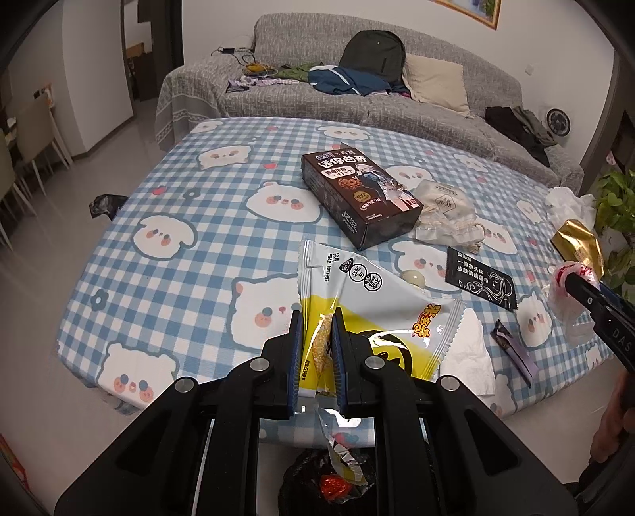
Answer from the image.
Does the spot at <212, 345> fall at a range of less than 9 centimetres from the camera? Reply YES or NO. NO
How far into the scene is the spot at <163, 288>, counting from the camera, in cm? ~22.4 centimetres
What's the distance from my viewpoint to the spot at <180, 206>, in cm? ~30.3 centimetres
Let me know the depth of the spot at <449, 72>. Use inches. ~37.9 inches
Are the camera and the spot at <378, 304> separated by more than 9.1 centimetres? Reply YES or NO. YES
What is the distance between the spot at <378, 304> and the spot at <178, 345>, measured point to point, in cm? ~18.1 centimetres
